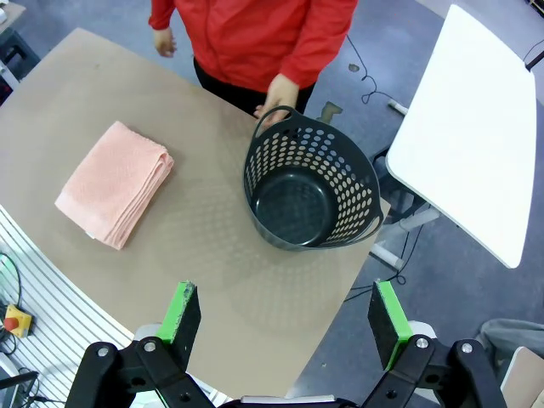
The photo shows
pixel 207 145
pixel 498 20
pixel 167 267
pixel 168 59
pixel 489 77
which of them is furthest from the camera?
pixel 498 20

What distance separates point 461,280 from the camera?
1.685 m

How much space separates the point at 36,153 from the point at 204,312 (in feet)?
2.098

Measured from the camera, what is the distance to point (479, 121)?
0.913 m

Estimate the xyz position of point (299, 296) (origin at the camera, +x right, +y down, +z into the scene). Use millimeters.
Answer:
(59, 195, 672)

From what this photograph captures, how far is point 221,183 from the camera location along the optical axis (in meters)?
0.717

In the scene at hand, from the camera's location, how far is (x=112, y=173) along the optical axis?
0.628 metres

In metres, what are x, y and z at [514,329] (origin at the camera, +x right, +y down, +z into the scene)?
(1.373, 0.682, 1.260)

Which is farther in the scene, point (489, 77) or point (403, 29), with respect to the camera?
point (403, 29)

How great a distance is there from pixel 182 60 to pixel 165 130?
139.3 centimetres

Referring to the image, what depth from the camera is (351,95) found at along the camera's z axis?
1.938 m

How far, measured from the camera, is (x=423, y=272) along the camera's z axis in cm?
166.9

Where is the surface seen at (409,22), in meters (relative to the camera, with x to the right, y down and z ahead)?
(1.263, -1.736, 2.287)

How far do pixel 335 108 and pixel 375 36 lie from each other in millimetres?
926

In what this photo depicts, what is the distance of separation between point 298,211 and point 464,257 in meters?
1.595

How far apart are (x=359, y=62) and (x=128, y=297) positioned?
2140 mm

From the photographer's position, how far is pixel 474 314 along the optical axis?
163.2 centimetres

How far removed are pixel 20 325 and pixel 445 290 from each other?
81.71 inches

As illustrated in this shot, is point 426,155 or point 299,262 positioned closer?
point 299,262

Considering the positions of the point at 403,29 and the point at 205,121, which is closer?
the point at 205,121

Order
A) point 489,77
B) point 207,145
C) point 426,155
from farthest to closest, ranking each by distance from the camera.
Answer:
point 489,77, point 426,155, point 207,145

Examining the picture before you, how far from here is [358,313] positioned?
1.576 meters

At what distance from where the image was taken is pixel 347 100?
1.920m
